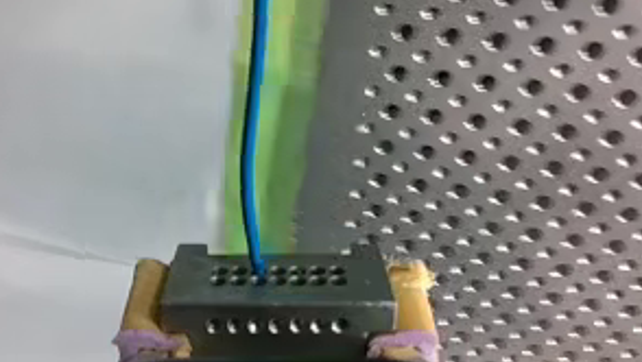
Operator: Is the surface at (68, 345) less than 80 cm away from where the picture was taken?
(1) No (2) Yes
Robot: (2)
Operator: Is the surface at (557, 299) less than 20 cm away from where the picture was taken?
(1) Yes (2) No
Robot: (2)
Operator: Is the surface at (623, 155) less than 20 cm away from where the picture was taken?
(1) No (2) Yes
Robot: (1)
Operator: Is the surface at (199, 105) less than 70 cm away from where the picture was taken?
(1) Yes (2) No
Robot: (1)
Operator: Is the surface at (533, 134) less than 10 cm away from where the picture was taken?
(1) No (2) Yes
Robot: (1)
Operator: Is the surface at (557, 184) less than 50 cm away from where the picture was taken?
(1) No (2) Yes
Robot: (2)
